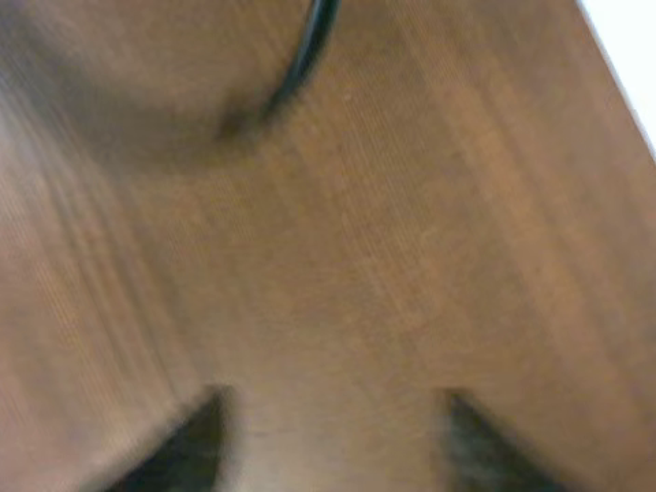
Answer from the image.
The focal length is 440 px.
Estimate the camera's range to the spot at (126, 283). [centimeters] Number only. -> 29.0
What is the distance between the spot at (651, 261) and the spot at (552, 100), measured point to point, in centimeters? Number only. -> 14.6
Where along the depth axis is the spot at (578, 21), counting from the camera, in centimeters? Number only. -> 34.5
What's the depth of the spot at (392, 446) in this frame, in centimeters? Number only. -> 30.1
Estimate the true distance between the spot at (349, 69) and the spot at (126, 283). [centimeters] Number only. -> 21.3
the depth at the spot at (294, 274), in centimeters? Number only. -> 30.3
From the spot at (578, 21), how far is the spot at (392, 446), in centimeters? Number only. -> 35.4
